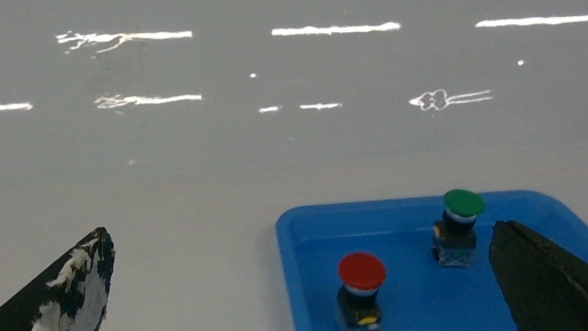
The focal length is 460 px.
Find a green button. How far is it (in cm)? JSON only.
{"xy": [463, 202], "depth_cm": 44.6}
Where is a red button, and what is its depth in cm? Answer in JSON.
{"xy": [362, 270], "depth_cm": 37.0}
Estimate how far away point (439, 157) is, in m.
0.67
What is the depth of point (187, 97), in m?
0.63
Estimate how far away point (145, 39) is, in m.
0.61
